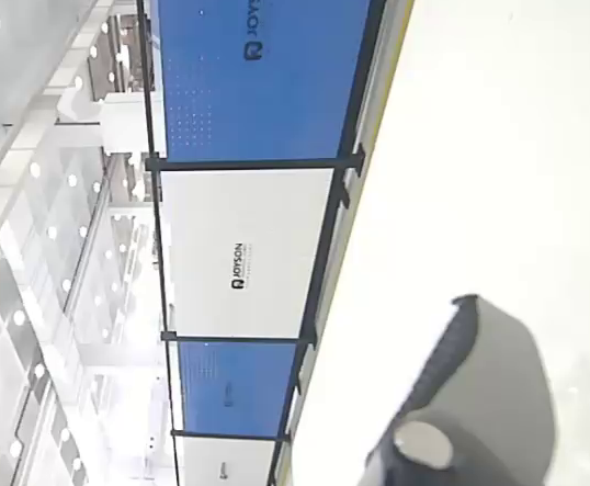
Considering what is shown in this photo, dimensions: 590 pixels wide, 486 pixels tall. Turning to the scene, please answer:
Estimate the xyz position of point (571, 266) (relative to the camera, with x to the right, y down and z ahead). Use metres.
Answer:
(0.111, 0.013, 0.249)

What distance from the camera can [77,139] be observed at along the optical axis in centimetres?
911.8

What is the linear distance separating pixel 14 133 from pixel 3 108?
71.4 centimetres

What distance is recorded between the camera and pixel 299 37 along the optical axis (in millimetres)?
2298

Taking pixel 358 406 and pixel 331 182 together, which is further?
pixel 331 182

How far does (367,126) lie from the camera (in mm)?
2513

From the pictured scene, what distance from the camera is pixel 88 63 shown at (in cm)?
1023.2

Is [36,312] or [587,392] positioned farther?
[36,312]

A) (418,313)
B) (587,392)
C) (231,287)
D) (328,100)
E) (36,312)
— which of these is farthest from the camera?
(36,312)

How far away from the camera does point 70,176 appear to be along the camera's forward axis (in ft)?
30.083

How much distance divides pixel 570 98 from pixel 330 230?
8.493 feet

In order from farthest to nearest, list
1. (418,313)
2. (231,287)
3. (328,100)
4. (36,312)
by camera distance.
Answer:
1. (36,312)
2. (231,287)
3. (328,100)
4. (418,313)

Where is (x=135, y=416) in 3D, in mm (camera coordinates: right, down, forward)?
(-2694, 3046, 8018)

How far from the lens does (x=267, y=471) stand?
149.08 inches

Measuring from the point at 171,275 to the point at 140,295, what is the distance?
6.587 metres

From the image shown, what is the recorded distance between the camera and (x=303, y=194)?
2701 millimetres

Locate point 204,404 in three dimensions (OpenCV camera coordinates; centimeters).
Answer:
(-61.7, 115.4, 338.2)

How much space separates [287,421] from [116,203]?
270.43 inches

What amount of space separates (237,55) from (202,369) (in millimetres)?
1926

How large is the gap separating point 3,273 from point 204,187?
648.5cm

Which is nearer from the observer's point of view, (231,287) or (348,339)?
(348,339)

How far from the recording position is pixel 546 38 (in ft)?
0.907

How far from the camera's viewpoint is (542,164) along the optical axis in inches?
10.82
